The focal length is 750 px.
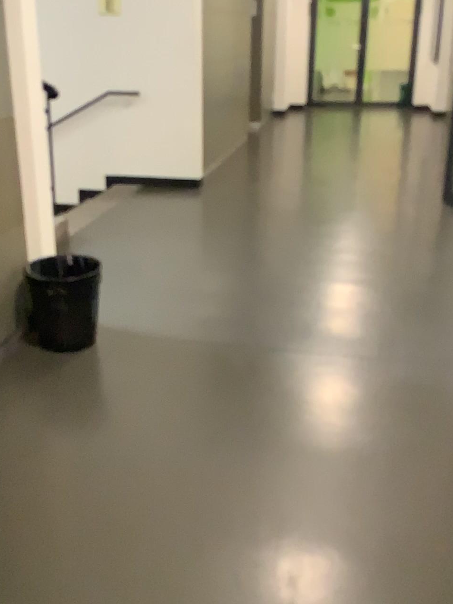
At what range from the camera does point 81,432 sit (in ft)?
9.57

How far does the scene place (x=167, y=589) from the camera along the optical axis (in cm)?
213

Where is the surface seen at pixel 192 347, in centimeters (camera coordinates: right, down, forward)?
(-17, 22, 368)

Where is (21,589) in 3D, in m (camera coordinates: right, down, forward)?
(-0.57, 0.80, 2.11)

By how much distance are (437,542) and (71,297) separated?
196cm

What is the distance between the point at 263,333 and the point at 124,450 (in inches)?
49.0

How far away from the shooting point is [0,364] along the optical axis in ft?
11.4

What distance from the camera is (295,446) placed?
2839 mm

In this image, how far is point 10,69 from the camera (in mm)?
3297

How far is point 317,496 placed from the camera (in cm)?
254

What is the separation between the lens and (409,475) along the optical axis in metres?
2.67

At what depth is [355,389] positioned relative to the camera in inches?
128

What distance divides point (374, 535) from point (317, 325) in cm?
166

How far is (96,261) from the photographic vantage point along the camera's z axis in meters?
4.20

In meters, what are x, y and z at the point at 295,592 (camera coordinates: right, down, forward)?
(0.19, 0.80, 2.12)
